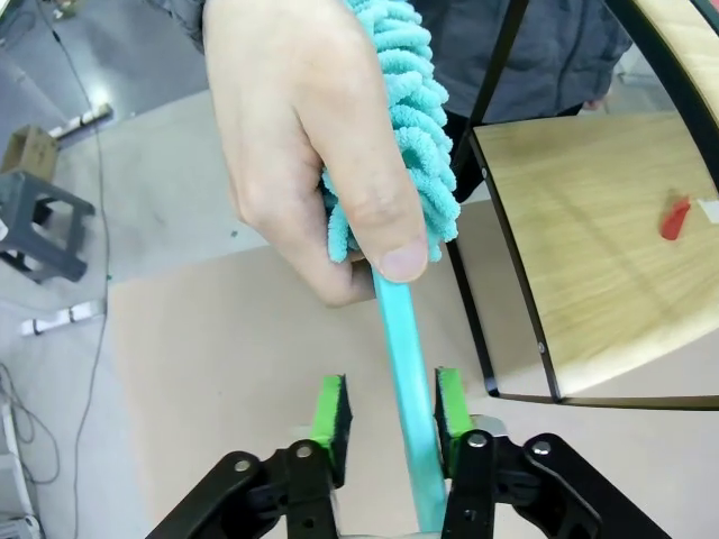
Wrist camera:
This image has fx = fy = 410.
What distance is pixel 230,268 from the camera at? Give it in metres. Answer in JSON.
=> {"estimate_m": 0.425}
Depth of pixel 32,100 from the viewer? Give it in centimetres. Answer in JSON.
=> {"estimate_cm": 154.5}
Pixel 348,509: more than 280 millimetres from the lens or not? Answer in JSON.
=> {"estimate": true}
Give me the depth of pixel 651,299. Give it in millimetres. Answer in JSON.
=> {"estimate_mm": 246}
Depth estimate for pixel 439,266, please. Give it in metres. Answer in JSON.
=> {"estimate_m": 0.423}
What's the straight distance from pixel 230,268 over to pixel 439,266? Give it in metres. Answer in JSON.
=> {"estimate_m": 0.223}
